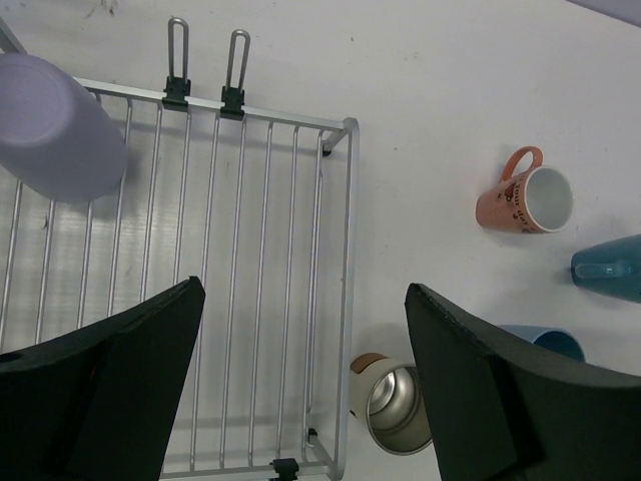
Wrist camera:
If the dish rack at [234, 197] were picked up and set down at the blue cup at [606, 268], it would have traveled across the image to the right.
Best lateral move for the gripper to clear the salmon-pink mug: left.
